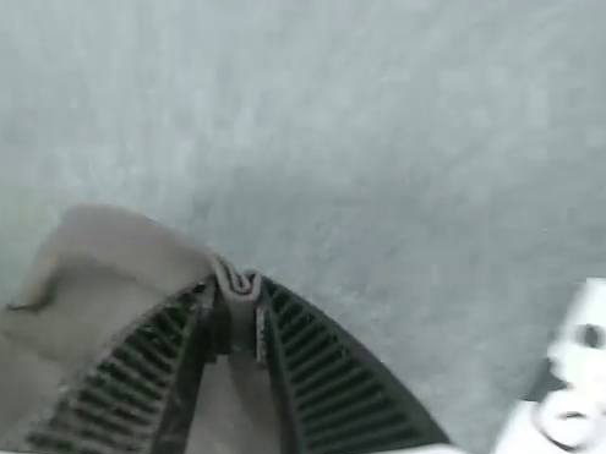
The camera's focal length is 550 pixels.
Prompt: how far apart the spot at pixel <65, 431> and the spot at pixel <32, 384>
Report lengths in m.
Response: My estimate is 0.161 meters.

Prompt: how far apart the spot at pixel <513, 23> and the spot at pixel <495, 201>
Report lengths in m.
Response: My estimate is 0.077 meters.

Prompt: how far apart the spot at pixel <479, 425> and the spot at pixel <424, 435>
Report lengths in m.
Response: My estimate is 0.185 meters.

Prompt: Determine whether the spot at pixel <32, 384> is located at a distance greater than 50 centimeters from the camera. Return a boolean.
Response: False

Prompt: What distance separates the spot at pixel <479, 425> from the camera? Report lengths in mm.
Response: Roughly 254 millimeters.

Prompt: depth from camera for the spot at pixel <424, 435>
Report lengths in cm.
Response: About 8.8 centimeters from the camera.

